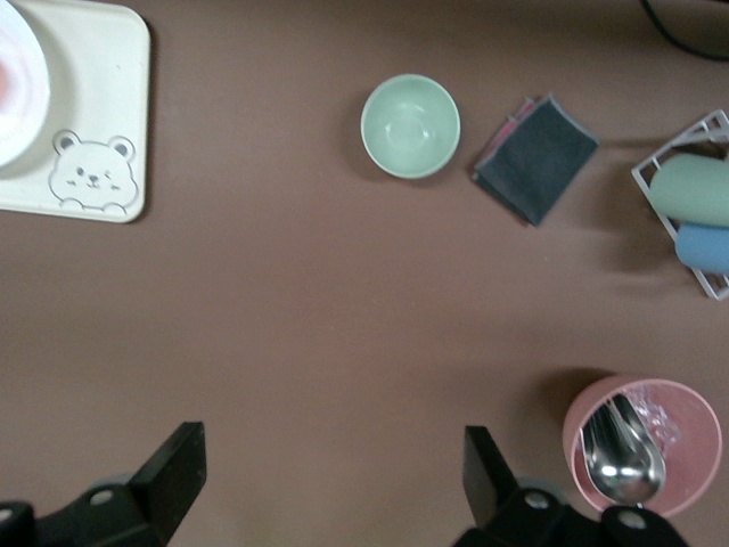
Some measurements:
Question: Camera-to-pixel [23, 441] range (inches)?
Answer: approx. 25.0 inches

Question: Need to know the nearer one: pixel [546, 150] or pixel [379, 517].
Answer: pixel [546, 150]

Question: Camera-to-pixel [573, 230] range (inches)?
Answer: approx. 24.1 inches

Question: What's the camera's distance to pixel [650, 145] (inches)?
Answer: approx. 23.5 inches

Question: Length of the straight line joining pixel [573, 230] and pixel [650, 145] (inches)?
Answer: approx. 6.0 inches

